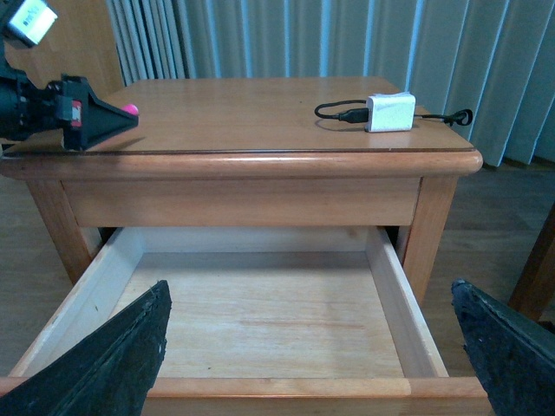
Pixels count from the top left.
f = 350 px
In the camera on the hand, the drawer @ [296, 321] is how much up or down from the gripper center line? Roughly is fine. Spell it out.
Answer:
Ten inches down.
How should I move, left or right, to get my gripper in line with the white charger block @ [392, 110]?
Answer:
Right.
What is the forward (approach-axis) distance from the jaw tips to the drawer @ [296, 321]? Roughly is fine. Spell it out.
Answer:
Eight inches.
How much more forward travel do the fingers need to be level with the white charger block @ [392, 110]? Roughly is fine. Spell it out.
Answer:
Eleven inches.
